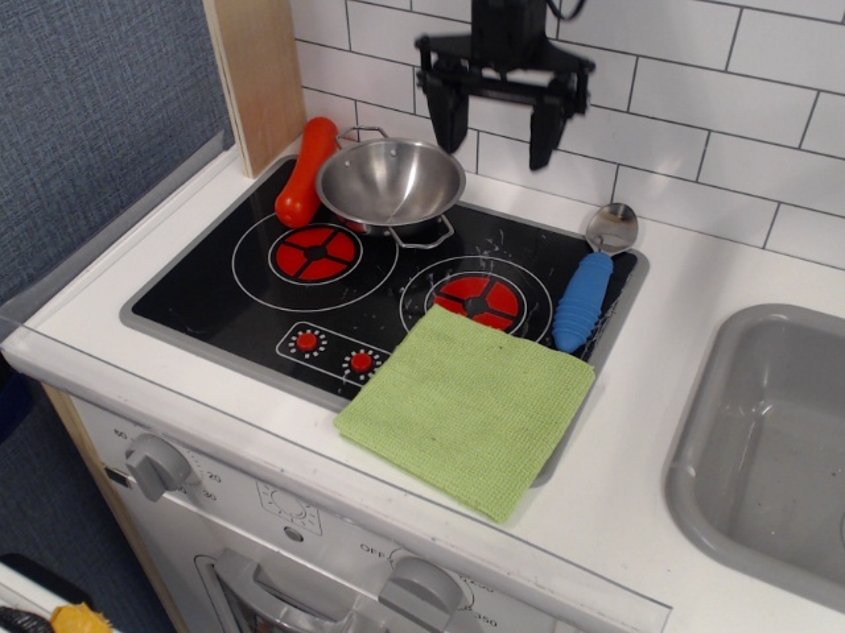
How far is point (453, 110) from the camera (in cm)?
47.0
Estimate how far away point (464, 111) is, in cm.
48.9
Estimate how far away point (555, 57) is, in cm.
43.4
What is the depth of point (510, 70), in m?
0.43
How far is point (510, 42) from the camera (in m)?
0.42
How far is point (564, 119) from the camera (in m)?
0.45
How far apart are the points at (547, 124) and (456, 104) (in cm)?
6.3
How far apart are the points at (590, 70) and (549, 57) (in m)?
0.03
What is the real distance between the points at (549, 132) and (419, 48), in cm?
8.8
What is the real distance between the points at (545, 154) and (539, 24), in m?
0.07
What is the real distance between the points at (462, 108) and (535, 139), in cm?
5.7
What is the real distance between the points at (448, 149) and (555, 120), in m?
0.07
